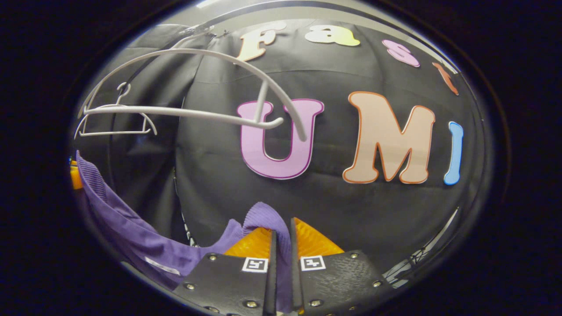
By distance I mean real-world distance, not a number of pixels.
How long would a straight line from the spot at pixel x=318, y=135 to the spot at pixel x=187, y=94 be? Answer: 65.1 cm.
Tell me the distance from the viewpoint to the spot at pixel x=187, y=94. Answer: 49.7 cm.
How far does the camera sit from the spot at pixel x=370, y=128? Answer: 32.9 cm.
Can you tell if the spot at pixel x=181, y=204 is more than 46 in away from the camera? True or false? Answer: False.
